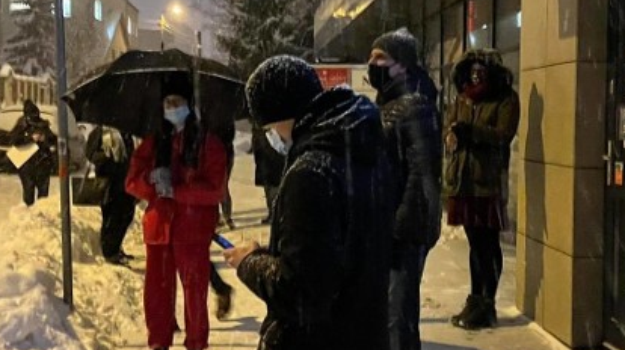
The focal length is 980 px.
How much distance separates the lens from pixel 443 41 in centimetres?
1643

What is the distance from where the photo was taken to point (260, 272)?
9.73 ft

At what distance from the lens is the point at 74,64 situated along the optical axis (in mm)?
79334

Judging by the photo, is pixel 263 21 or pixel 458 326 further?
pixel 263 21

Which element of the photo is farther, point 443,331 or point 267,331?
point 443,331

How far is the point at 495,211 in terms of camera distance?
282 inches

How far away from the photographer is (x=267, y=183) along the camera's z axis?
1220 cm

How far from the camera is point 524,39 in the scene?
7.52 meters

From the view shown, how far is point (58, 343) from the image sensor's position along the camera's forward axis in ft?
21.5

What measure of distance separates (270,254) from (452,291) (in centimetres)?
602

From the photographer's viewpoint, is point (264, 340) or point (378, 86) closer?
point (264, 340)

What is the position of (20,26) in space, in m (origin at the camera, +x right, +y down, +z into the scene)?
(-22.82, -11.64, 76.98)

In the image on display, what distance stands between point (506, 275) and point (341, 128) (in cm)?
701

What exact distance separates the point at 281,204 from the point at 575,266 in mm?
4070

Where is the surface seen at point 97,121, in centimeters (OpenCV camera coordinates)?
(-167, -42, 766)

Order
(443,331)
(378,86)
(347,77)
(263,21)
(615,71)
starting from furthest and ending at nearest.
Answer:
(263,21) → (347,77) → (443,331) → (615,71) → (378,86)

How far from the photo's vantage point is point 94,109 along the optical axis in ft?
25.0

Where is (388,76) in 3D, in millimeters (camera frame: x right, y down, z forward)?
(399, -517, 5102)

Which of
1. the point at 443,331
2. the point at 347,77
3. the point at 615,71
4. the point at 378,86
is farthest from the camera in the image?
the point at 347,77

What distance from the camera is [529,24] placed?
742 cm

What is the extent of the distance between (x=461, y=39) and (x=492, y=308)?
7980 mm

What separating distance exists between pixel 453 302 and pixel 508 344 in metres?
1.55

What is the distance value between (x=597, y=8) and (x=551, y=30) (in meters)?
0.53
